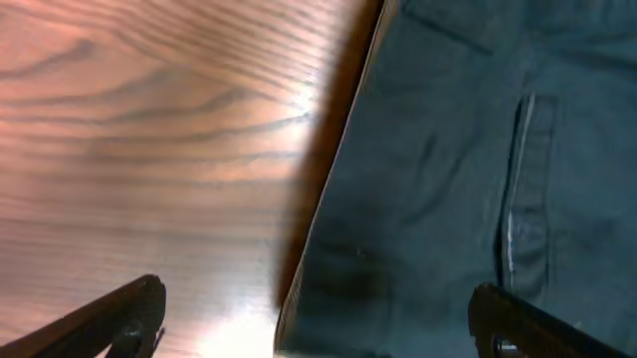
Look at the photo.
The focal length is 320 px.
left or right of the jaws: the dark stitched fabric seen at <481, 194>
Right!
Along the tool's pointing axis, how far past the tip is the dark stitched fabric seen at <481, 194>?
85 mm more.
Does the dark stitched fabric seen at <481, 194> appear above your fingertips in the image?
Yes.
